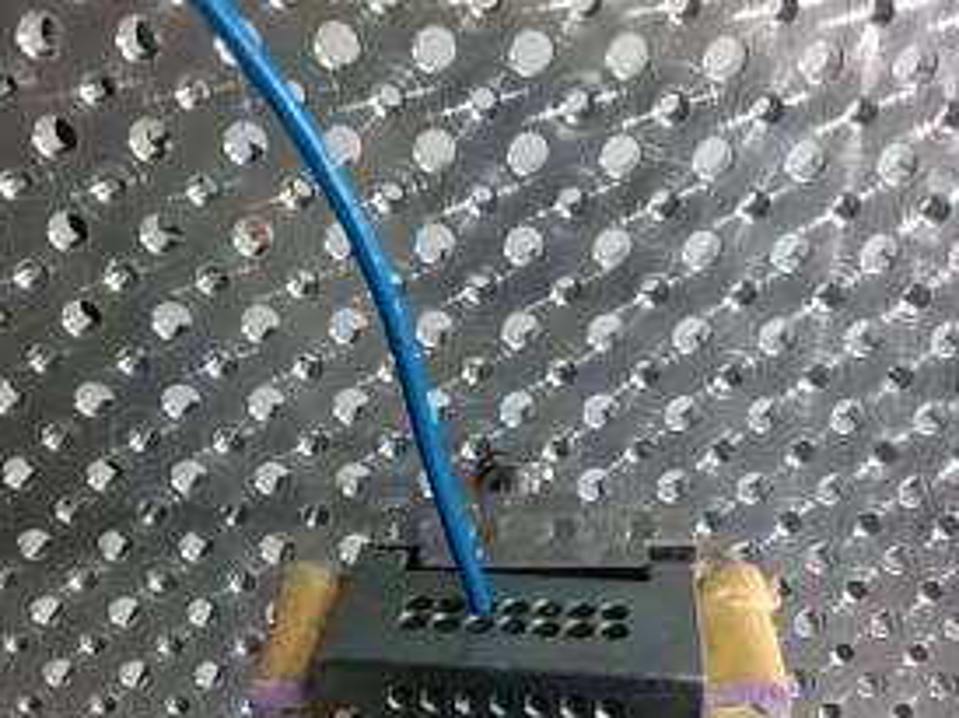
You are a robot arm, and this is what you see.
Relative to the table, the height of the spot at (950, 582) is 0.0 cm.
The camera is 23.4 cm above the table.
